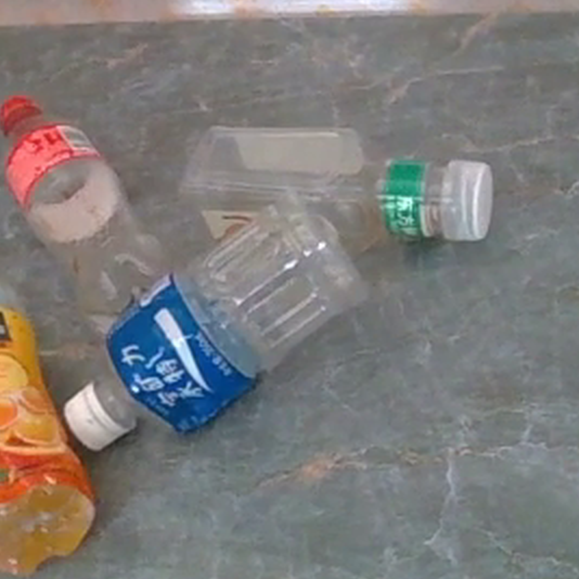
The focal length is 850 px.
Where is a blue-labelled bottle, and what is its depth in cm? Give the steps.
Pixel: (226, 315)
Edge pixels: (75, 436), (334, 232)
Size in pixels = √((334 - 75)² + (436 - 232)²) = 330 px
True size ≈ 16.2 cm
Depth = focal length × true size / size in pixels = 850 × 16.2 / 330 = 41.7 cm
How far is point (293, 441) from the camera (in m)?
0.406
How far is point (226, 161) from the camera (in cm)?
47.3
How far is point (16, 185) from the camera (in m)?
0.530
